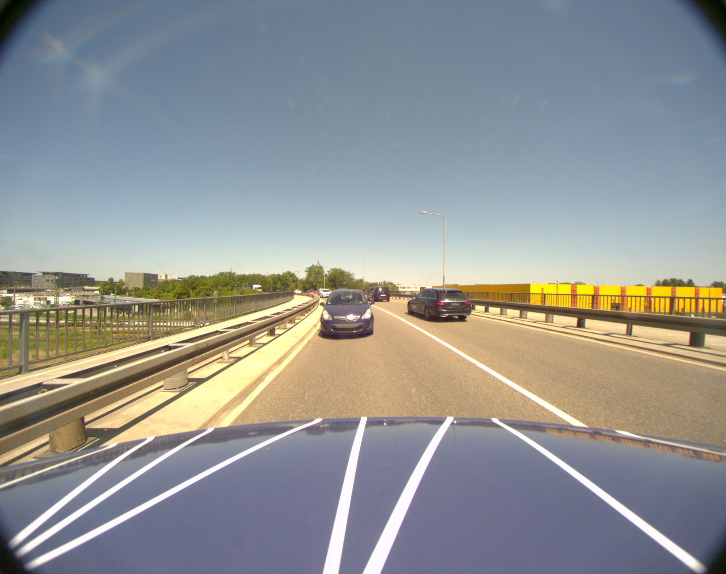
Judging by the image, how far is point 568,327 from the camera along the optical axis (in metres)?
8.73

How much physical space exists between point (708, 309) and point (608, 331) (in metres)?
2.25

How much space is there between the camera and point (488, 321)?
36.9 feet

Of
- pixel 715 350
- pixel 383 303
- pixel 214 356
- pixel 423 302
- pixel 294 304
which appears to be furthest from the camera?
pixel 383 303

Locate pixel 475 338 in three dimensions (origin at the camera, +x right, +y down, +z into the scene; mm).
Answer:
(3421, 1480, 7852)

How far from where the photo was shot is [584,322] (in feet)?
25.7

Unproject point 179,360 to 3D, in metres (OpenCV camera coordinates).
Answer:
(-2.56, 0.97, 3.52)

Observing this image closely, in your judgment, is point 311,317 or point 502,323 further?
point 311,317

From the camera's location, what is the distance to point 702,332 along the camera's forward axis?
16.6ft

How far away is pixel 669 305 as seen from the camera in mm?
7893

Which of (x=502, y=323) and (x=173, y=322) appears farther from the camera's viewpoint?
(x=502, y=323)

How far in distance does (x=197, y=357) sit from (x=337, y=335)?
416 cm

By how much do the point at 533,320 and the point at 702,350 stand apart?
547cm

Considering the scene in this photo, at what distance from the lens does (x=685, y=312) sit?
25.3 ft

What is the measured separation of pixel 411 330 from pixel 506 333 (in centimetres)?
307

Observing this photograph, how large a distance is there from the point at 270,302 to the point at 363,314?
10.6 meters

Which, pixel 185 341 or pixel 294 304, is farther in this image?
pixel 294 304

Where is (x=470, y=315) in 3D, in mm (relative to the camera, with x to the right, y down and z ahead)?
(4010, 981, 9660)

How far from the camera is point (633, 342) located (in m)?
6.42

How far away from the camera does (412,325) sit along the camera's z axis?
1060cm

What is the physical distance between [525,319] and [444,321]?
3.18 metres

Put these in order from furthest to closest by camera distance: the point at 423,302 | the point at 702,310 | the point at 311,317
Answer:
the point at 311,317
the point at 423,302
the point at 702,310

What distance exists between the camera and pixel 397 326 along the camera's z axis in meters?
10.3
